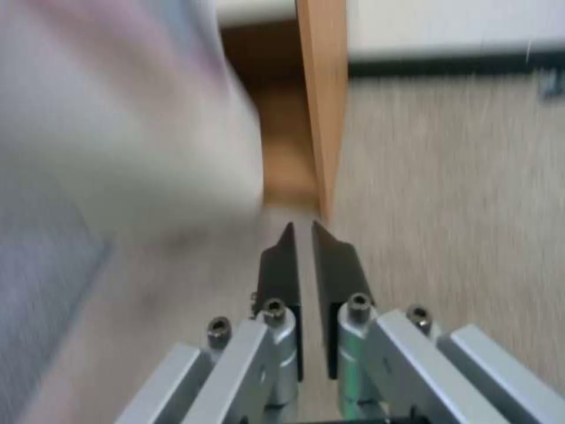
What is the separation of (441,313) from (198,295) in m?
0.385

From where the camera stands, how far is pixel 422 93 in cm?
64.7

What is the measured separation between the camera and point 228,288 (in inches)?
19.18

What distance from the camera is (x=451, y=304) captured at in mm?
419

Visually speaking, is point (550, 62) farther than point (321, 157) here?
Yes

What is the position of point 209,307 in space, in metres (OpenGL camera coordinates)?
(-0.121, -0.119, -0.477)

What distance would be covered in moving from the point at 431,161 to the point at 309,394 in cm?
39.9

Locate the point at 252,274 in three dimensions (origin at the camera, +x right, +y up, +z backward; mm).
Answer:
(-51, -79, -491)

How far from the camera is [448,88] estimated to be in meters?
0.640

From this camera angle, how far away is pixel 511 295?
414 millimetres

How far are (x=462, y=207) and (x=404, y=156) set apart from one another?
0.128 meters

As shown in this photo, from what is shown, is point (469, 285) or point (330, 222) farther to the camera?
point (330, 222)

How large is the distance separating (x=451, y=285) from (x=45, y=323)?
0.700 m

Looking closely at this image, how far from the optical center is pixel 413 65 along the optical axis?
67.8 centimetres

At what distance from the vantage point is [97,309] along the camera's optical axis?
1.670 ft

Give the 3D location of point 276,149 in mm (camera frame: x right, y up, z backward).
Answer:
(-11, 87, -517)

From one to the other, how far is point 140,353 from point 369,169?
481 millimetres

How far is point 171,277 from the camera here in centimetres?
51.4

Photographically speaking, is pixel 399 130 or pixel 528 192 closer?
pixel 528 192

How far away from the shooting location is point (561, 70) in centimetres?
60.2

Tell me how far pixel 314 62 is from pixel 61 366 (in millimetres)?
545
